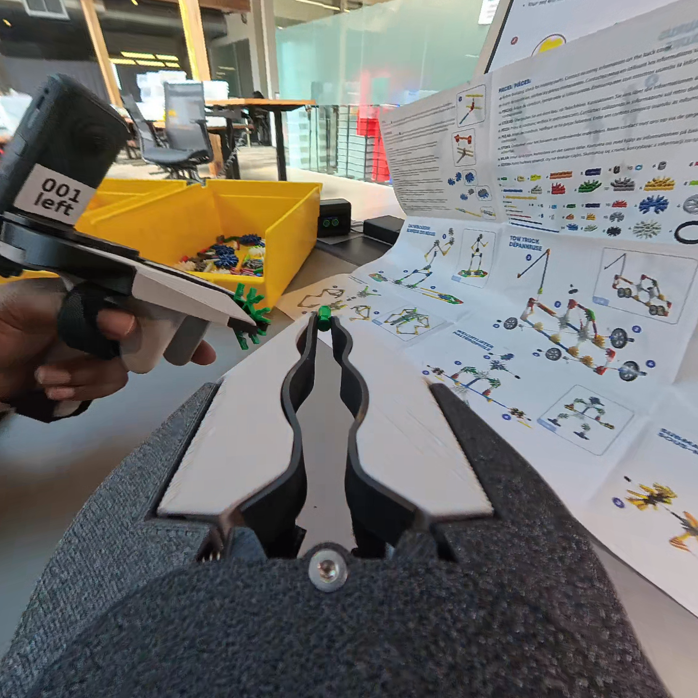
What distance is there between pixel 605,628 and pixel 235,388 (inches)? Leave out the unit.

3.4

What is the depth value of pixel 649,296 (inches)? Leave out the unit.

11.5

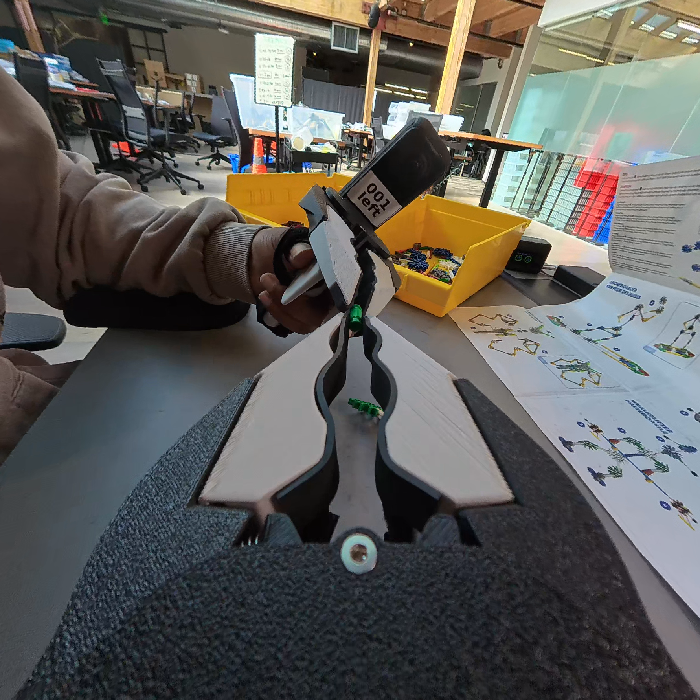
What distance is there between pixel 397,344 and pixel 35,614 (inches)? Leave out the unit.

8.1

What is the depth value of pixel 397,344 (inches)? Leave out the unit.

4.4

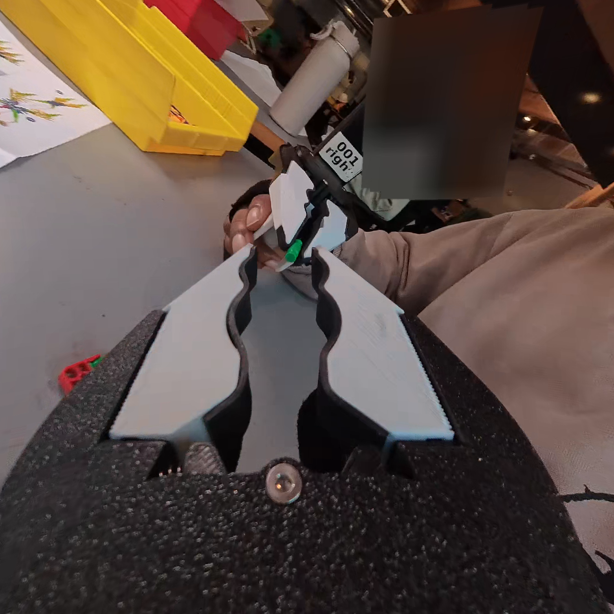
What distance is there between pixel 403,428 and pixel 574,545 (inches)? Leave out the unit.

1.1

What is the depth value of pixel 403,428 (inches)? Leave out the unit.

2.7

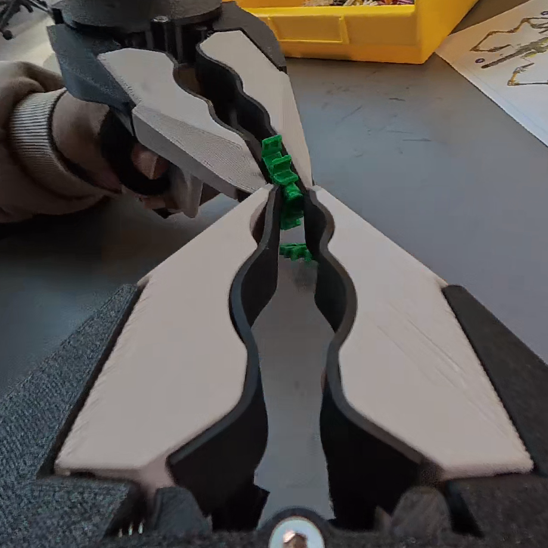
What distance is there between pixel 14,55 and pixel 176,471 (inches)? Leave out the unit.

158.8

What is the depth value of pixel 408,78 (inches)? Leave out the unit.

14.5

